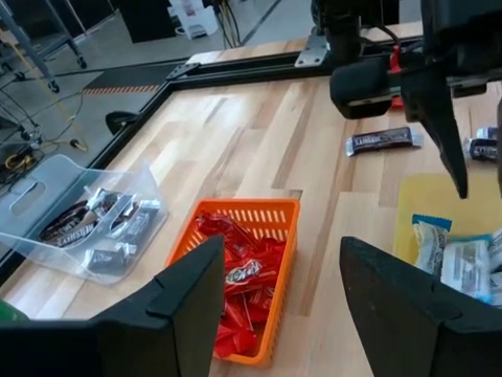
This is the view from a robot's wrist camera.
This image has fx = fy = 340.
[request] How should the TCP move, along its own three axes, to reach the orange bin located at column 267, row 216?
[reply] 0.3 cm right, 8.5 cm down, 21.7 cm forward.
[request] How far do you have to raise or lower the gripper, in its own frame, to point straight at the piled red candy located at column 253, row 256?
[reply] 10.8 cm down.
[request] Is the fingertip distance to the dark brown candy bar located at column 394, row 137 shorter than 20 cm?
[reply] No.
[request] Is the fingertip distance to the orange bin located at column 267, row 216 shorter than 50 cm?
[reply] Yes.
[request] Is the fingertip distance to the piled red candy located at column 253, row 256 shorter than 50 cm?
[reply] Yes.
